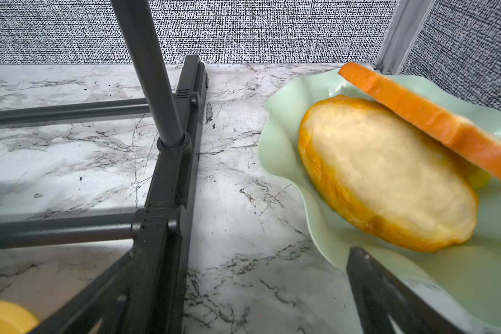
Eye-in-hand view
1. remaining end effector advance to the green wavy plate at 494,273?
11 millimetres
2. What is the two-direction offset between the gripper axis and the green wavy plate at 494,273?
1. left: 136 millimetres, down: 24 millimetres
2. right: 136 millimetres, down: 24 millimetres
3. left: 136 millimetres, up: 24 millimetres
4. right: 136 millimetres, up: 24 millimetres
2
